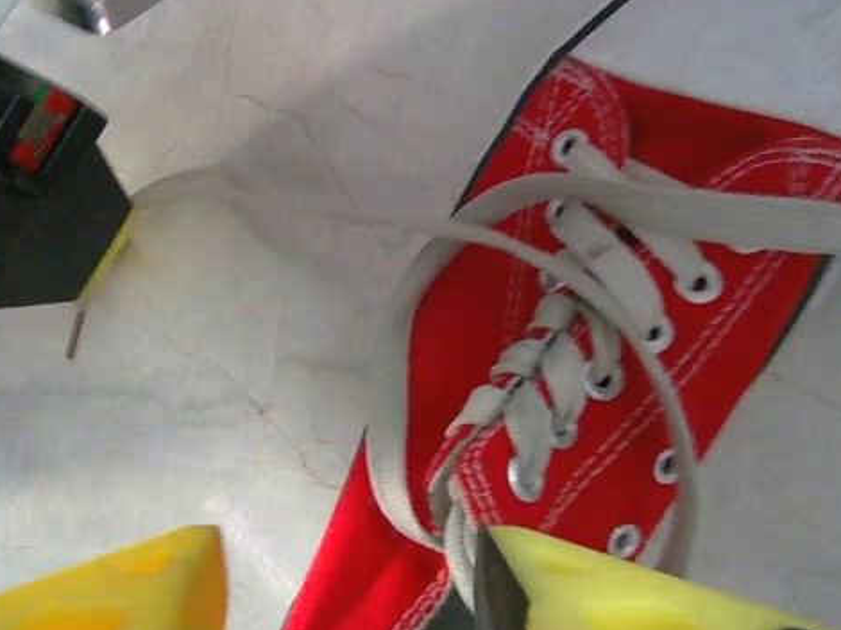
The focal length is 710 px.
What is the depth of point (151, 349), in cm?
25.0
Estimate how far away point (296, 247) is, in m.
0.238
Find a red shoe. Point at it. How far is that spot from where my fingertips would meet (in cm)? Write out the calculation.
Where the fingertips would meet: at (351, 563), depth ≈ 9.3 cm
Red shoe: at (518, 416), depth ≈ 14.0 cm
Forward = object depth - fingertip depth = 14.0 - 9.3 = 4.7 cm
Right of the fingertips ≈ 3.4 cm
Down from the fingertips ≈ -1.2 cm
Total distance = √(forward² + right² + down²) = √(4.7² + 3.4² + (-1.2)²) = 5.9 cm
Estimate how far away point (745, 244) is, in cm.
15.3
